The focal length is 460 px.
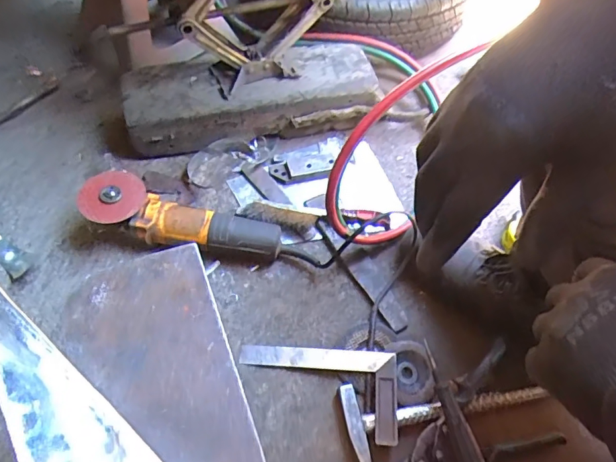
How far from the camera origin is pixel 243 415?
1.152 ft

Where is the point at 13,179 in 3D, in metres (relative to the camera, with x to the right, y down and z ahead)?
(-0.480, -0.085, 0.743)

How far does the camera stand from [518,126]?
22.8cm

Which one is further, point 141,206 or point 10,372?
point 141,206

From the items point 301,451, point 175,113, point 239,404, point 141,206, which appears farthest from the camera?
point 175,113

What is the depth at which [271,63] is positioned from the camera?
0.757 m

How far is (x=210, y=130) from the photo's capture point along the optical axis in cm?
75.8

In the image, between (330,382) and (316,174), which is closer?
(330,382)

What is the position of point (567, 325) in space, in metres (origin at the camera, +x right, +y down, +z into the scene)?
(0.158, 0.058, 0.278)

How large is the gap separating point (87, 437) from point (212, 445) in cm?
8.7

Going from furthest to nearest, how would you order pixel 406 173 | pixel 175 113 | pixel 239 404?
pixel 406 173 → pixel 175 113 → pixel 239 404

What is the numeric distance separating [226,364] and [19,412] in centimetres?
14.2

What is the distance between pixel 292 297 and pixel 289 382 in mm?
125

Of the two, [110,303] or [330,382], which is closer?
[110,303]

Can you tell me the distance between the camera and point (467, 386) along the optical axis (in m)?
0.577

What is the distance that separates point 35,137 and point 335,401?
666mm

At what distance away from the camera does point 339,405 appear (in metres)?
0.587

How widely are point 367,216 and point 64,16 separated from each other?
28.58 inches

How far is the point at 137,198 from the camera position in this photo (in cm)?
63.6

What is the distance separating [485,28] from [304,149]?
53.9 cm

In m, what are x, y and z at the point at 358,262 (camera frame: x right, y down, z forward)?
(0.079, 0.049, 0.707)

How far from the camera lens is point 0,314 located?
1.110 feet

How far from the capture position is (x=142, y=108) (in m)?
0.695
